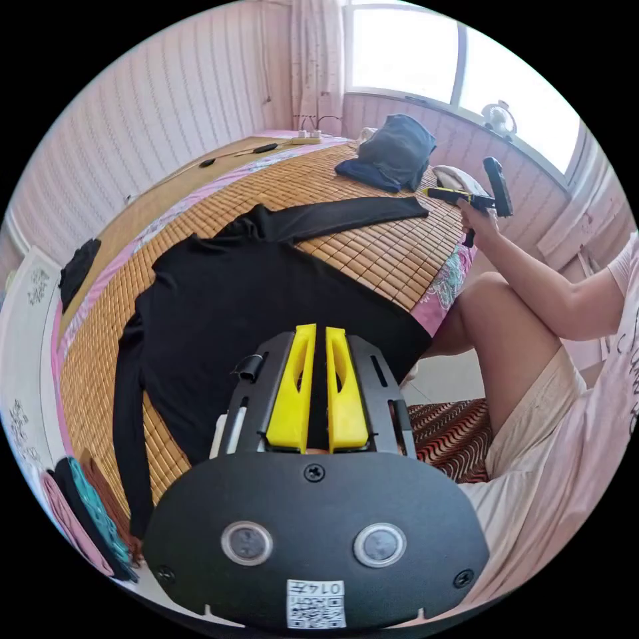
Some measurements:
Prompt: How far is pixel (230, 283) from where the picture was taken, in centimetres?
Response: Close to 37.8 centimetres.

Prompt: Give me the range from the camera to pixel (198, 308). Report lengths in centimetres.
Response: 35.2 centimetres from the camera.

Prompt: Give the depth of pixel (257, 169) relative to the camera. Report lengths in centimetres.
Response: Looks like 68.0 centimetres.

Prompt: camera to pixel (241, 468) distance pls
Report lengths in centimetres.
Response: I'd estimate 4.4 centimetres.

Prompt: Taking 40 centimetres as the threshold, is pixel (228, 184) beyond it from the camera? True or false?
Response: True.

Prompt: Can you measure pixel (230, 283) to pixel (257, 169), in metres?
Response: Around 0.731 metres, point to point.

